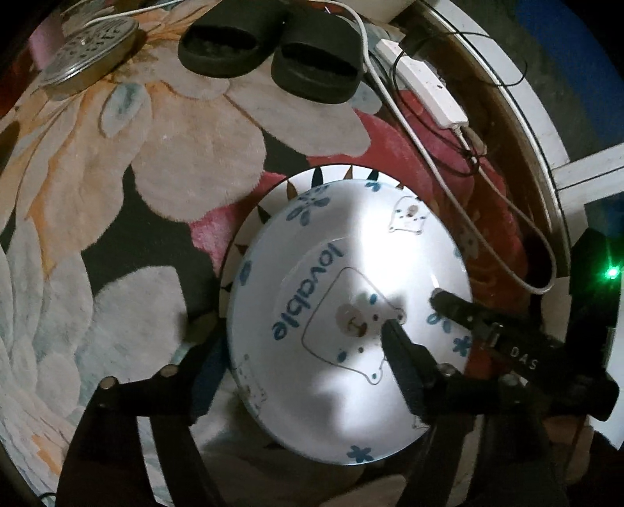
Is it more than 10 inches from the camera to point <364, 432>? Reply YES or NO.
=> NO
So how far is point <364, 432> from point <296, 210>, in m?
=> The distance is about 0.150 meters.
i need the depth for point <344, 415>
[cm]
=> Roughly 13.5 centimeters.
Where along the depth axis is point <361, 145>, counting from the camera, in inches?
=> Approximately 8.4 inches.
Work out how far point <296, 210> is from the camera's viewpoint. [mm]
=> About 132 millimeters from the camera.
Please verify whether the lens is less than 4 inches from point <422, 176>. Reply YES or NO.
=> NO
